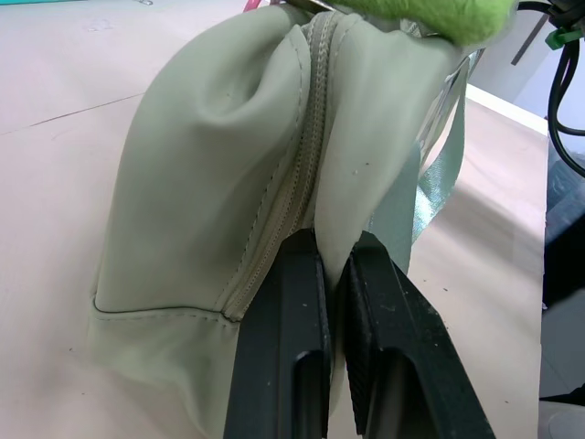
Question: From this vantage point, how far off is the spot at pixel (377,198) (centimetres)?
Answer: 7.4 cm.

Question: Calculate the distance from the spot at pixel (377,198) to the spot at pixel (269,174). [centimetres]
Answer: 3.0 cm.

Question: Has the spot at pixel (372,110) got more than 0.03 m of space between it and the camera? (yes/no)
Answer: Yes.

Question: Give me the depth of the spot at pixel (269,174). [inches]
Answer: 3.6 in.

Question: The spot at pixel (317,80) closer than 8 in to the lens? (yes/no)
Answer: Yes.

